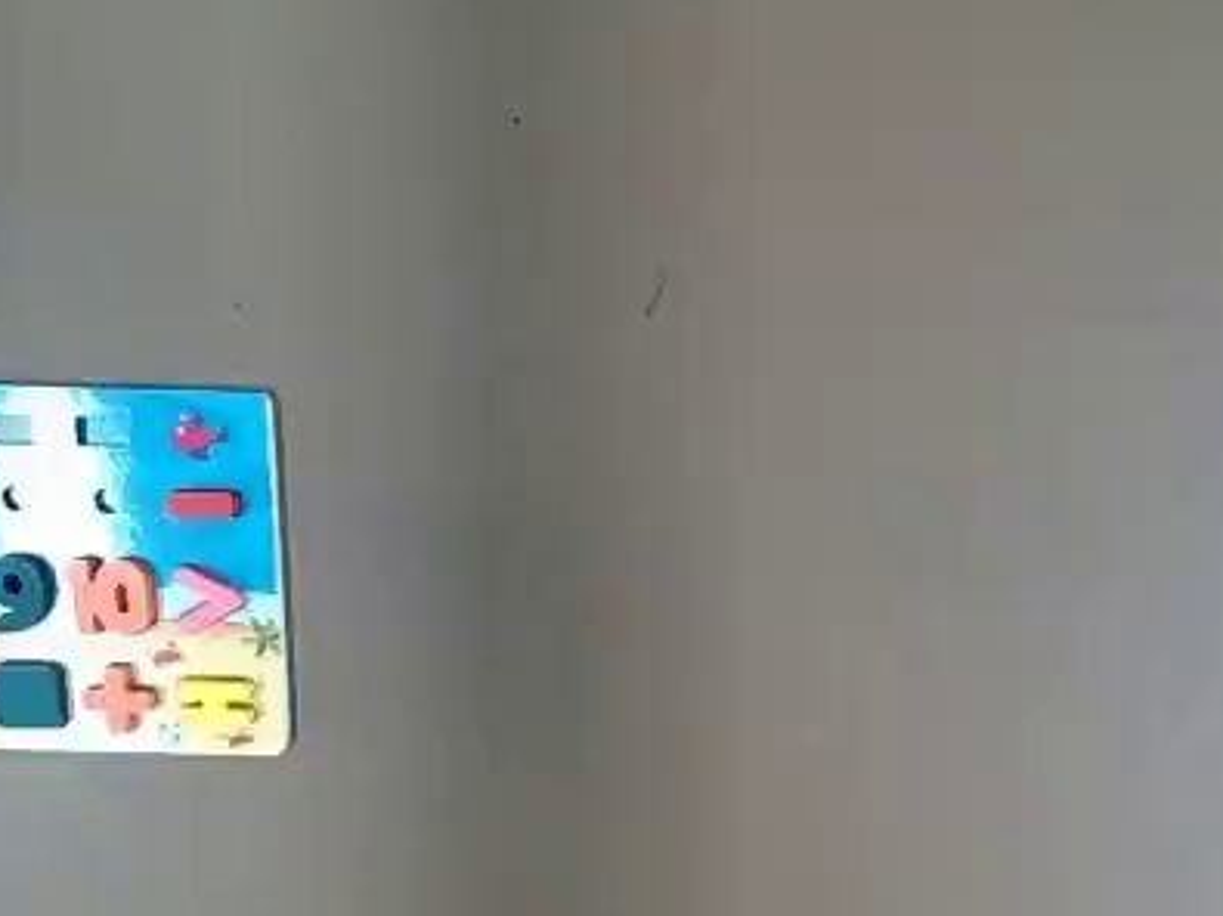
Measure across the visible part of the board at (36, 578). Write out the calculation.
Real size ≈ 17.8 cm
Edge pixels: (32, 748), (41, 386)
Apparent size = √((41 − 32)² + (748 − 386)²) = 362 px
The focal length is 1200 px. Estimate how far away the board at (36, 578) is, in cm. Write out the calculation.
Distance = focal length × real size ÷ apparent size = 1200 × 17.8 ÷ 362 = 59.0 cm
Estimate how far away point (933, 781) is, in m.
0.59
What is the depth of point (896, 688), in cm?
57.9
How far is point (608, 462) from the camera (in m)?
0.56
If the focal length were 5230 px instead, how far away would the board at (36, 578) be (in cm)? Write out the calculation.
Distance = focal length × real size ÷ apparent size = 5230 × 17.8 ÷ 362 = 257.2 cm
